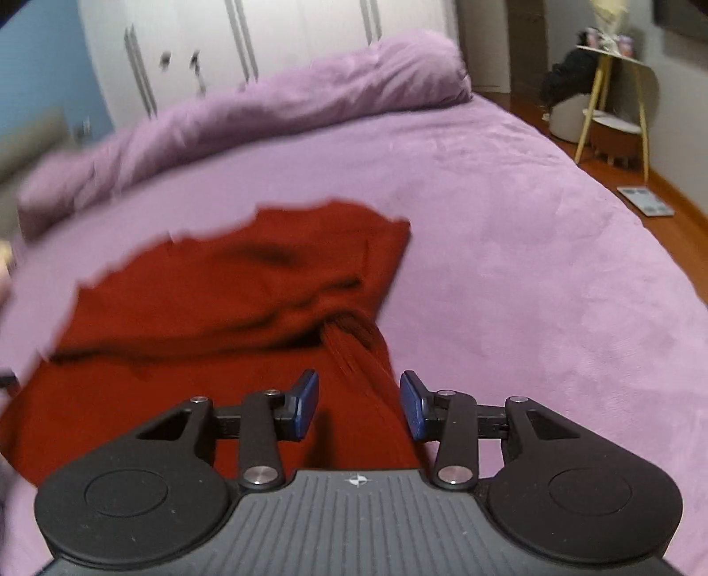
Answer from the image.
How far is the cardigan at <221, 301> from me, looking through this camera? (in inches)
about 11.1 inches
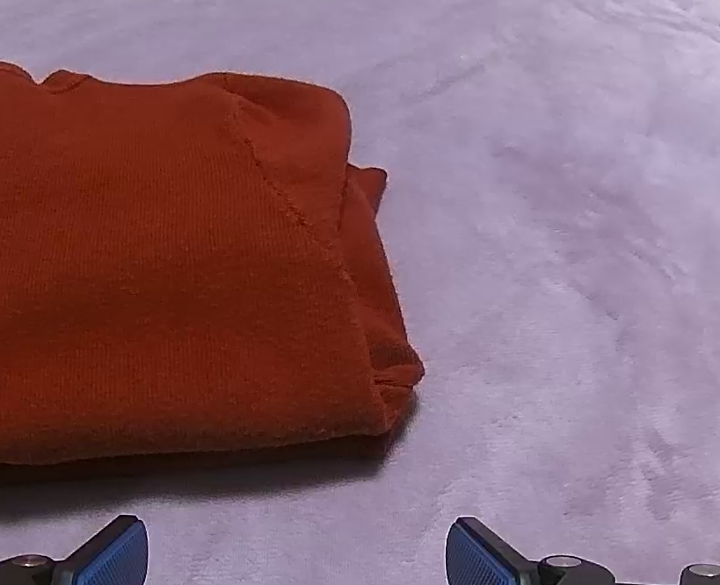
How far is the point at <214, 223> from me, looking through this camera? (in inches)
about 10.9 inches
